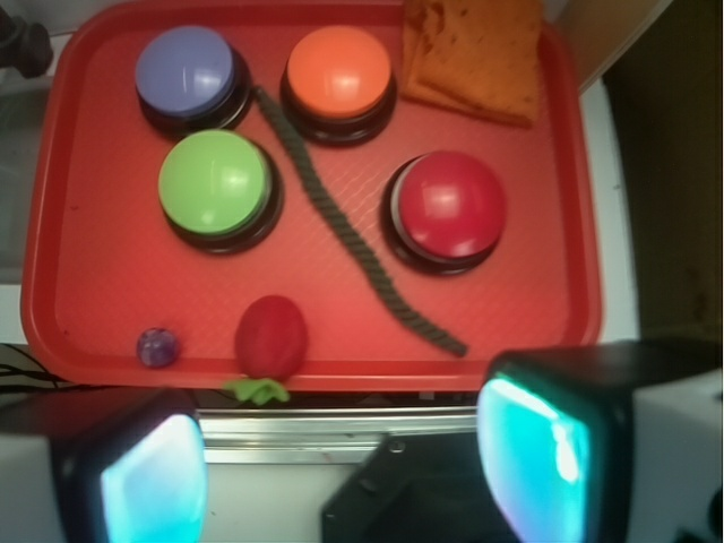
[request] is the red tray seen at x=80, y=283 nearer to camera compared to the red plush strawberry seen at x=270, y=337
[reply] No
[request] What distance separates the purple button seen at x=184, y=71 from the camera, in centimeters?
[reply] About 25.3 cm
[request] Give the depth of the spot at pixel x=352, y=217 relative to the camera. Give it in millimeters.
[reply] About 269 mm
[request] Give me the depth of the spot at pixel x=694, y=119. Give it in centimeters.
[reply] About 26.6 cm
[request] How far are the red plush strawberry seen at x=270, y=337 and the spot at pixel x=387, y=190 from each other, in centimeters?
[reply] About 12.7 cm
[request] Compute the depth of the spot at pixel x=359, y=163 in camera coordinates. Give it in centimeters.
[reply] About 27.6 cm
